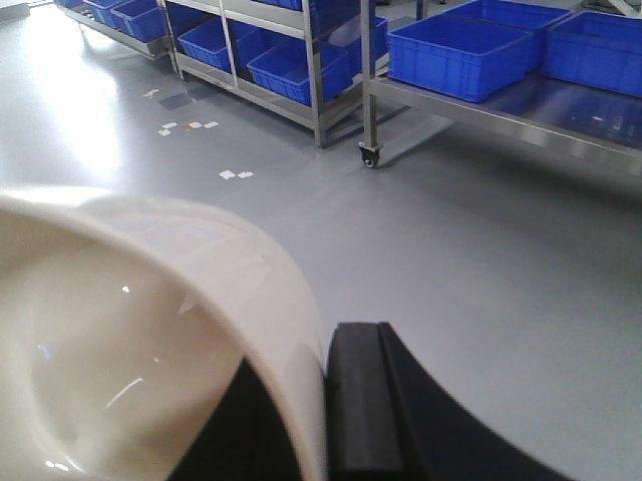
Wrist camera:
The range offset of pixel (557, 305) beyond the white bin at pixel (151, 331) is 121.5 cm.
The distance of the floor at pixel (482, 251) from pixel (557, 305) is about 28.4 cm.
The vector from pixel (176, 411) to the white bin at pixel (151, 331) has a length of 2.8 cm.
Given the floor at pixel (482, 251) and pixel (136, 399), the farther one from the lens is the floor at pixel (482, 251).
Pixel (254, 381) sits 8.8 cm from the camera.
